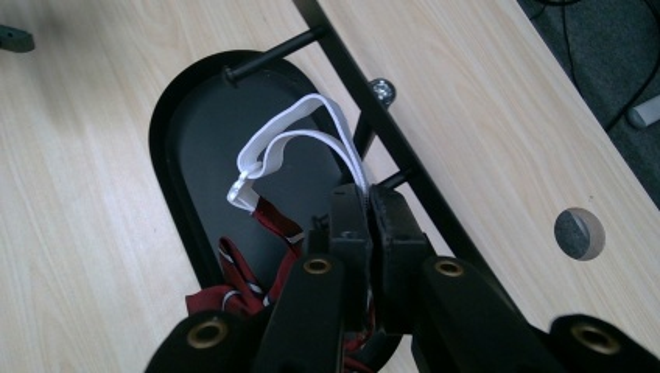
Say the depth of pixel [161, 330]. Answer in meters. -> 0.280 meters
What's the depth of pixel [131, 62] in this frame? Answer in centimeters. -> 32.9 centimeters
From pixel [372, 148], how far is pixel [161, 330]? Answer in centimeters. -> 24.2 centimeters
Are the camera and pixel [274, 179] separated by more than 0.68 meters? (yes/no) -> no
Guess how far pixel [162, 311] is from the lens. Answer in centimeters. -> 28.3 centimeters
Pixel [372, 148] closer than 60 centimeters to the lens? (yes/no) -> yes
